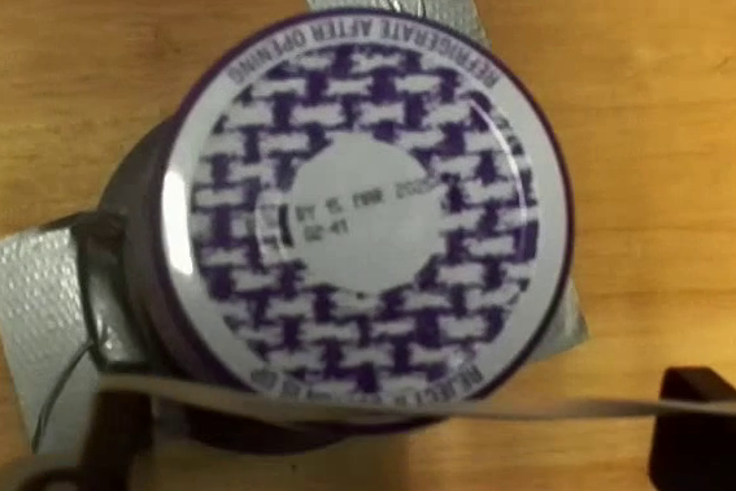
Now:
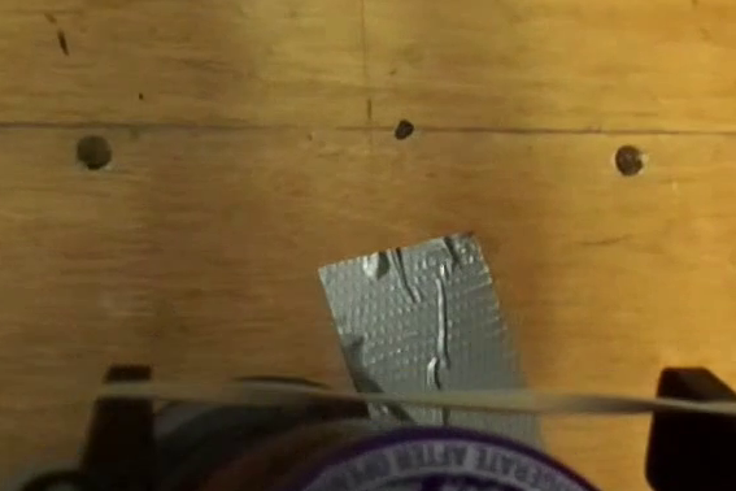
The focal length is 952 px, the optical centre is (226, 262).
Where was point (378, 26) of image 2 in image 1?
out of view
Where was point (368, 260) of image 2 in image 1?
out of view
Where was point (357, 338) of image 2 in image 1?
hidden
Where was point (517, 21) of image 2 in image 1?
out of view
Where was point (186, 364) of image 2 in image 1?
[184, 82]
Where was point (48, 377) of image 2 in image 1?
[60, 99]
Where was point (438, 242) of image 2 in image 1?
out of view
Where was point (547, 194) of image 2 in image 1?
out of view
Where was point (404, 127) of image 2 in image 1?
out of view
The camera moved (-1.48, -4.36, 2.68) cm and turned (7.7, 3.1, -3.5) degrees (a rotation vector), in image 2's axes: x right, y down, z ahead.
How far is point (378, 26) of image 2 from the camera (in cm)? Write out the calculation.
Same point in image 1: out of view, so can't triangulate
Depth ≈ 28.3 cm
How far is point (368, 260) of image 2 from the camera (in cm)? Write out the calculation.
Same point in image 1: out of view, so can't triangulate
Depth ≈ 26.9 cm
